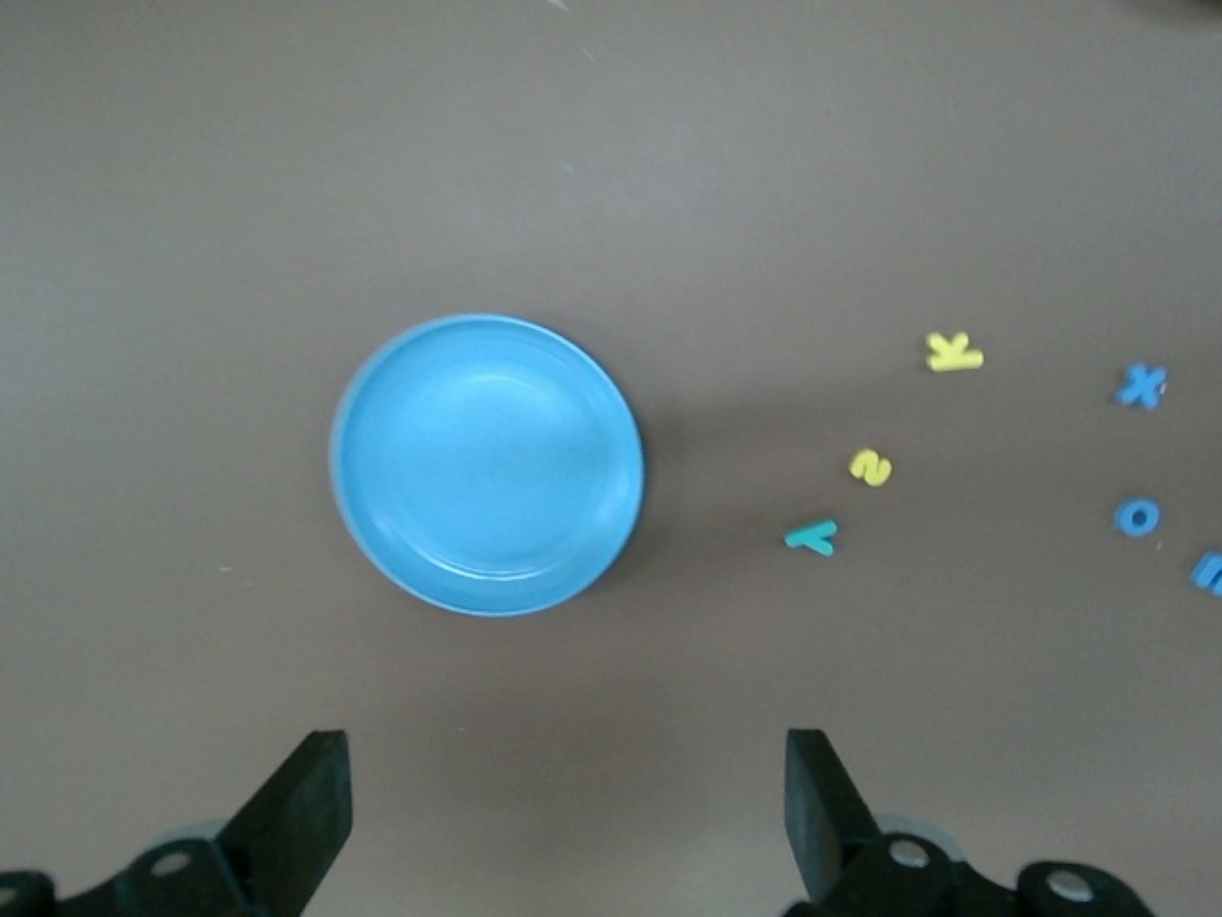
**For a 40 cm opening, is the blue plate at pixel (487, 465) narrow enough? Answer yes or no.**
yes

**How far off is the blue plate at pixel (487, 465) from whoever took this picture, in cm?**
Roughly 49 cm.

